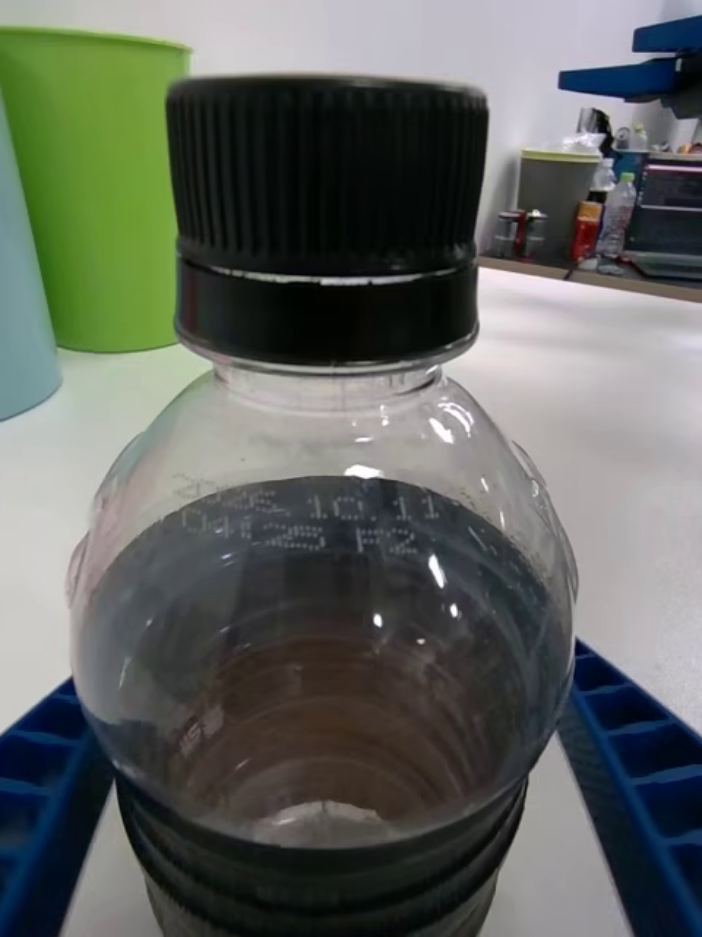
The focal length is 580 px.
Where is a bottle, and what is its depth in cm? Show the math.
Location: (617, 210)
Endpoints: (607, 257), (628, 173)
Span in pixels = sqrt((628 - 607)^2 + (257 - 173)^2) = 87 px
Real span ≈ 22.2 cm
Depth = focal length * real span / span in pixels = 580 * 22.2 / 87 = 148.0 cm
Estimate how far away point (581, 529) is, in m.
0.305
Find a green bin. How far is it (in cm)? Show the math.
Location: (88, 135)
Endpoints: (77, 349), (95, 34)
Span in pixels = sqrt((95 - 77)^2 + (349 - 34)^2) = 316 px
Real span ≈ 22.7 cm
Depth = focal length * real span / span in pixels = 580 * 22.7 / 316 = 41.7 cm
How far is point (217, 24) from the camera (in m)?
0.621
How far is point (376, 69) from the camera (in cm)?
87.9
